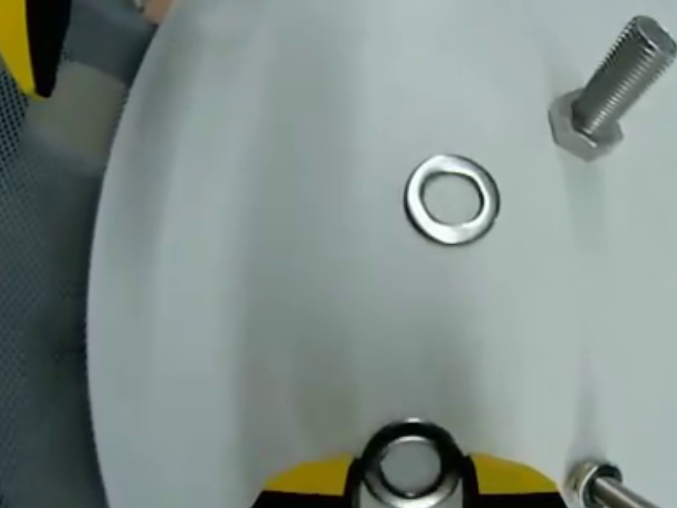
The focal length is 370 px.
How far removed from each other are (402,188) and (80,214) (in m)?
0.170

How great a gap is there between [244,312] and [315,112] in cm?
8.7

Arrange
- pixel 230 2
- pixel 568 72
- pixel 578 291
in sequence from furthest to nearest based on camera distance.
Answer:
1. pixel 230 2
2. pixel 568 72
3. pixel 578 291

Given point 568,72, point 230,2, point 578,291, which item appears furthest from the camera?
point 230,2

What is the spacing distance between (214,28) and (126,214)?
118mm

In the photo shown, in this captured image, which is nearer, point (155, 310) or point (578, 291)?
point (578, 291)

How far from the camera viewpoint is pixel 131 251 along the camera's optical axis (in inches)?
6.01

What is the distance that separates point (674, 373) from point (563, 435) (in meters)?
0.060

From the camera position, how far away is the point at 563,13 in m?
0.149

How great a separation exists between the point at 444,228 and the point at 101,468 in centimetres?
19.5

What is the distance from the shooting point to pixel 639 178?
121mm

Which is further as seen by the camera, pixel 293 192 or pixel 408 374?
pixel 293 192

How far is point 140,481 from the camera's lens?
128 mm

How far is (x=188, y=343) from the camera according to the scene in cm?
13.7

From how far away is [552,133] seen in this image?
13.2cm

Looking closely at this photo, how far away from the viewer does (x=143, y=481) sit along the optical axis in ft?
0.420

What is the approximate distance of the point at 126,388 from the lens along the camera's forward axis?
13.9 cm

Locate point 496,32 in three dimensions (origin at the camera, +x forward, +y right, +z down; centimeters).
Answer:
(14.9, 7.3, -11.5)

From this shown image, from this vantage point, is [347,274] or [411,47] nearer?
[347,274]

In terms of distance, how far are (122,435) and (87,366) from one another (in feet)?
0.127

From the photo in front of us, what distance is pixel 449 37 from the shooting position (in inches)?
5.98

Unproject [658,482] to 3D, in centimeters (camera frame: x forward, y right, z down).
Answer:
(8.8, 13.3, 9.4)

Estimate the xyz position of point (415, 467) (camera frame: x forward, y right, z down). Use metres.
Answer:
(0.112, 0.025, 0.074)
